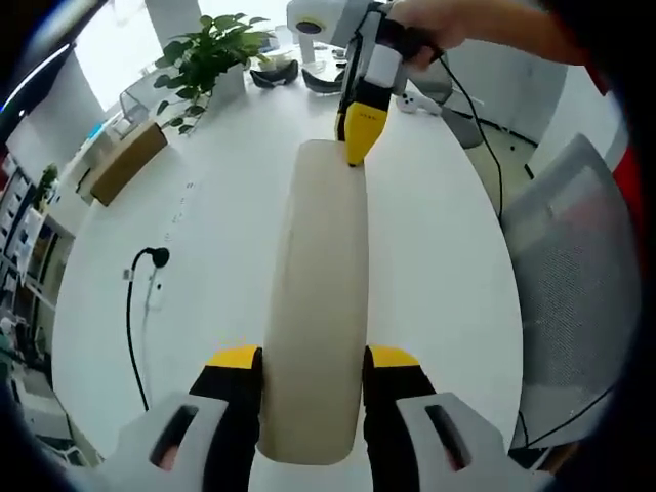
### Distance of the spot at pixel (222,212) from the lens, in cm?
33.6 cm

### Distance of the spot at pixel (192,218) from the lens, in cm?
33.8 cm

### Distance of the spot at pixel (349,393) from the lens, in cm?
8.8 cm

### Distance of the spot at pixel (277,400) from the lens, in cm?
8.5 cm

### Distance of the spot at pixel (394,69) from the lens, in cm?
10.3 cm

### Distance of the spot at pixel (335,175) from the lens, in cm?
14.0 cm

